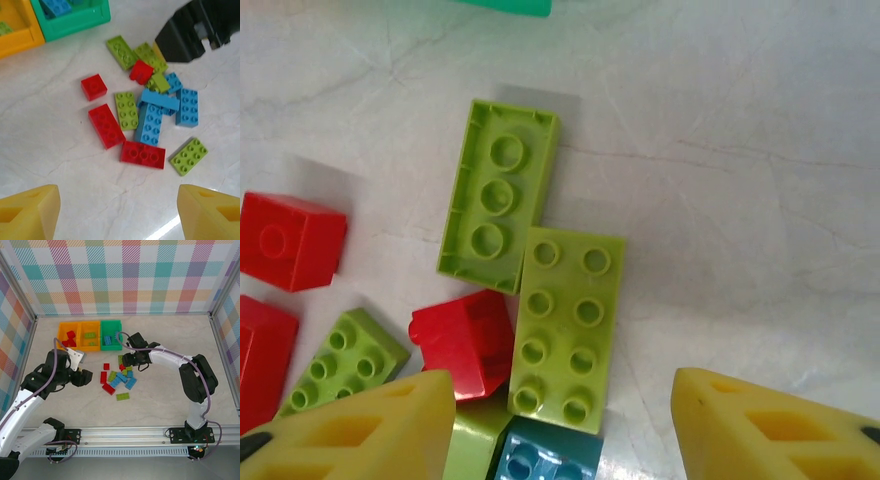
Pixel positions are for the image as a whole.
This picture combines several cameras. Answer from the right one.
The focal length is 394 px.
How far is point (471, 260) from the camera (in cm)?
14.5
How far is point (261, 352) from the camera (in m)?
0.16
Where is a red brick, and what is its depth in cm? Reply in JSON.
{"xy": [465, 340], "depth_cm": 12.1}
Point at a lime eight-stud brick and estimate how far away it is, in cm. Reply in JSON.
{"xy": [568, 330], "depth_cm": 12.6}
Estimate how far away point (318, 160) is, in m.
0.17
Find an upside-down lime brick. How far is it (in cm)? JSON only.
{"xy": [498, 195], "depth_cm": 14.1}
